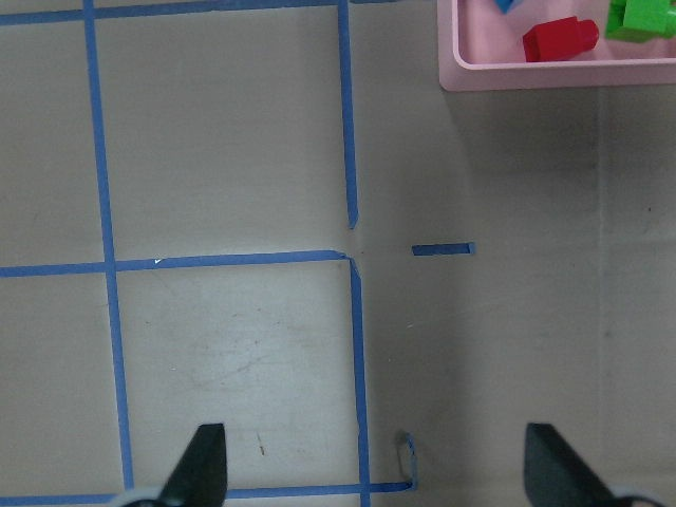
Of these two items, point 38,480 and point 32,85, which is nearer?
point 32,85

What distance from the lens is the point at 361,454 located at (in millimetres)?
497

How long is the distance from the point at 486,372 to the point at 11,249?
48.9 centimetres

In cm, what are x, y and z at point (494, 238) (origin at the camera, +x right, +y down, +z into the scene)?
(14.8, -1.4, 47.6)

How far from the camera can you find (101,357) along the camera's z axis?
0.49 meters

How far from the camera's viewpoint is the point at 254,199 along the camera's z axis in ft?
1.56

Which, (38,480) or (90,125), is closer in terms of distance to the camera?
(90,125)

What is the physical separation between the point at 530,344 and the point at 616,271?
109 mm

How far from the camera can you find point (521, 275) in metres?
0.48

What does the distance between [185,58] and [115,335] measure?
28.0 centimetres

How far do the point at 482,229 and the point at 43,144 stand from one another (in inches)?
17.12

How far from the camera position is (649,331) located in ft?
1.58

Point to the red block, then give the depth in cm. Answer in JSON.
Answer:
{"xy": [560, 39], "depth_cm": 43.0}

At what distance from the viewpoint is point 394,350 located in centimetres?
48.7

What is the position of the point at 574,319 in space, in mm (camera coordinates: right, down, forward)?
(228, 66, 482)

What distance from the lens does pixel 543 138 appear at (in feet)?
1.53

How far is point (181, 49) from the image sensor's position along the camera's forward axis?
0.46 m
